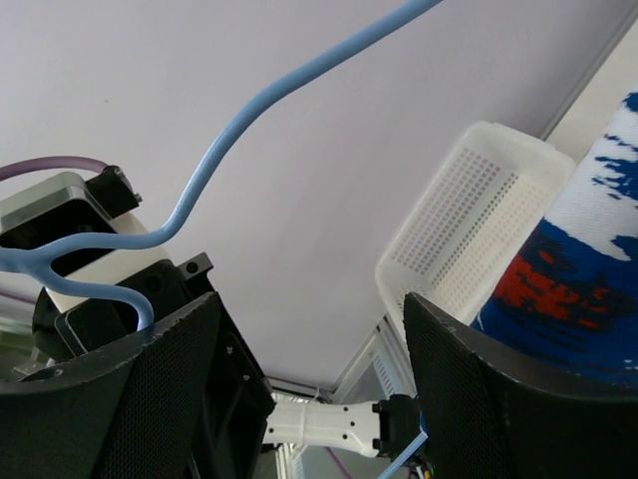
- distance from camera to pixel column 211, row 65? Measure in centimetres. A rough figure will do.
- about 56 centimetres
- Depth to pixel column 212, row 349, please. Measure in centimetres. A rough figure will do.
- about 13 centimetres
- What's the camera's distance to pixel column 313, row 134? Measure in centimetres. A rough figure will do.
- about 64 centimetres
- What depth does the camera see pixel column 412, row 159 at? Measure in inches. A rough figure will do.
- about 27 inches
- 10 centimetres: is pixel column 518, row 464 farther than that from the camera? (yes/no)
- no
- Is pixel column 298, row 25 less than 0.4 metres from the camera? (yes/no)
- no
